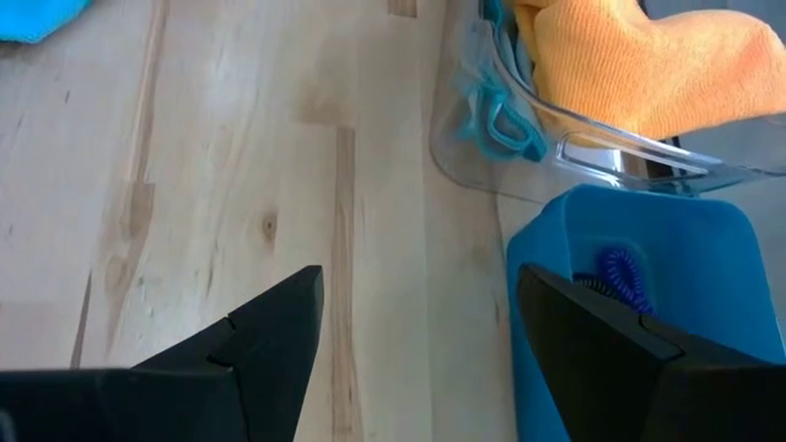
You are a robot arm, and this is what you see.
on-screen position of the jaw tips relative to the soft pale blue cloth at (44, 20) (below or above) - Below.
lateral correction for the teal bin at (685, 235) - Right.
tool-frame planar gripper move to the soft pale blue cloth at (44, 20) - Left 8 in, then up 3 in.
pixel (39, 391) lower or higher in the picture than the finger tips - Lower.
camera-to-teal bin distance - 10 in.
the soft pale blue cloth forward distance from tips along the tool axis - 6 in.
